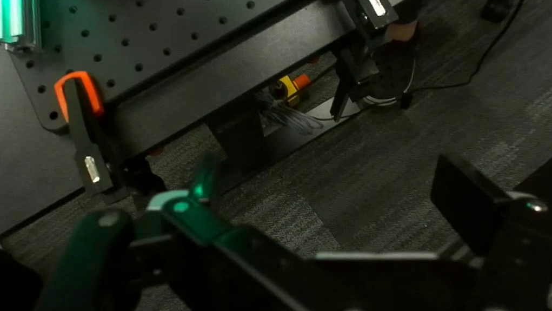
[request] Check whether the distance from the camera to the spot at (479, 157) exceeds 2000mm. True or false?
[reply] false
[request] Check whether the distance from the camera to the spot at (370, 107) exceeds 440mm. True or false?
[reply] true
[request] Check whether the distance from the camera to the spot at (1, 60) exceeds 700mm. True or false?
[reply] false
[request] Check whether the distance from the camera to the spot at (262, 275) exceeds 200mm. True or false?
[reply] false
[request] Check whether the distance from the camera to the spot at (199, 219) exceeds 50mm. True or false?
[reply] true
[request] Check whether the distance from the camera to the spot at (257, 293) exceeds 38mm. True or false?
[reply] true
